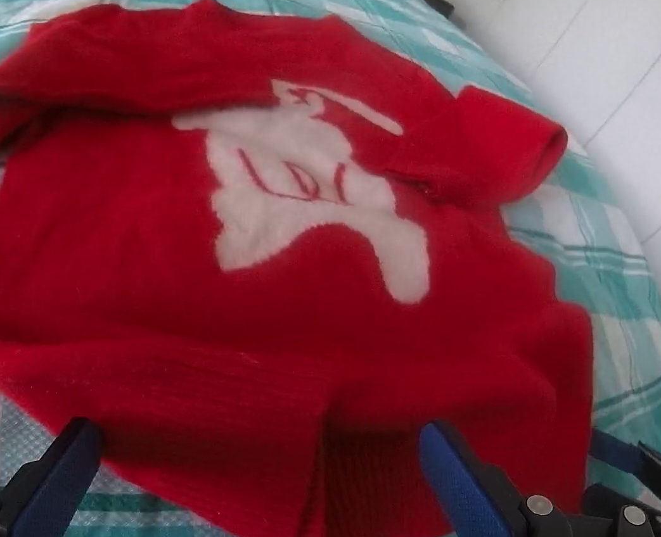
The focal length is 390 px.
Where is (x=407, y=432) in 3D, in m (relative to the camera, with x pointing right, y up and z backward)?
(0.033, -0.064, -0.145)

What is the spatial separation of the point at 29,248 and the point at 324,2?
1.774 feet

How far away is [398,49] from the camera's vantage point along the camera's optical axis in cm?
44.5

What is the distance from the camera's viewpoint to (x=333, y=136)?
0.266 meters

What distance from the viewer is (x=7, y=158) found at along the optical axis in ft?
0.512

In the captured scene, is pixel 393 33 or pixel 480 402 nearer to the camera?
pixel 480 402

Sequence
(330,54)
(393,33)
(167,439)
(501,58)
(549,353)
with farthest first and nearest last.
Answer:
(501,58), (393,33), (330,54), (549,353), (167,439)

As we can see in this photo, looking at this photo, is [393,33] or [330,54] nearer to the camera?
[330,54]

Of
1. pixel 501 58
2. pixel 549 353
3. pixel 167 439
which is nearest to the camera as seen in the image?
pixel 167 439

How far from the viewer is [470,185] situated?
0.289 metres

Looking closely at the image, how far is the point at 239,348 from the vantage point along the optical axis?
14.8cm

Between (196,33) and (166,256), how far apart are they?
0.243 m

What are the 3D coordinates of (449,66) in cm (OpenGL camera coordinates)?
(18.0, 28.8, -48.9)

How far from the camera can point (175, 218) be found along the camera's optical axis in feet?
0.558

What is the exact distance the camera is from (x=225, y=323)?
0.151 m

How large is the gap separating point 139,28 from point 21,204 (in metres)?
0.204

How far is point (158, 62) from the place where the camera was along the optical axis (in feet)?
0.755

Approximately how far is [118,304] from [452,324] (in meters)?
0.161

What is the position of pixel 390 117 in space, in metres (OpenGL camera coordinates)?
(0.055, 0.130, -0.319)

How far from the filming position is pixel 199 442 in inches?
4.20

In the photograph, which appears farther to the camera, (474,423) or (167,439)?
(474,423)

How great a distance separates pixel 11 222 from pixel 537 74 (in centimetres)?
170.9

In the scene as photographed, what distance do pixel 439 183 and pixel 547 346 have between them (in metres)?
0.127
